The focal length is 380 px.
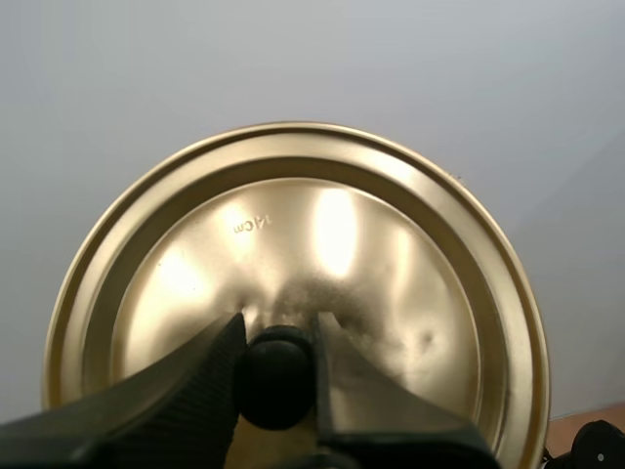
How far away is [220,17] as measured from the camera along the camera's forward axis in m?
0.353

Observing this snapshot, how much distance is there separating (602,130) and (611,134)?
0.054 feet

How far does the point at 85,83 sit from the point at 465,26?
38.6 cm

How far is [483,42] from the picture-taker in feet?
1.343

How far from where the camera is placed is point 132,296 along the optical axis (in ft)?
0.492

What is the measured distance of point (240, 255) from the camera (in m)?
0.151

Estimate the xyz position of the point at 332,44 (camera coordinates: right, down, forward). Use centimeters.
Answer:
(1.3, -19.0, 37.9)

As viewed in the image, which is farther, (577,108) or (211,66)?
(577,108)

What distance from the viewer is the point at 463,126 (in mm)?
434

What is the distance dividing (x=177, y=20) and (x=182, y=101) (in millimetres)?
72

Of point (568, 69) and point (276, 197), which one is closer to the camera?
point (276, 197)

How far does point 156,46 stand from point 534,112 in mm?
420

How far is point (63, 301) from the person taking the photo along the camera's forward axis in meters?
0.139

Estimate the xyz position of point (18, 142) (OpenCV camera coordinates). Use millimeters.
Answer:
(-279, -85, 348)

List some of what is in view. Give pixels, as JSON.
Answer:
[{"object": "gold lid", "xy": [371, 235]}]

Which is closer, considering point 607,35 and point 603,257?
point 607,35

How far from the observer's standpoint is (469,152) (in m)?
0.445

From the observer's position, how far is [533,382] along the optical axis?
0.125 meters
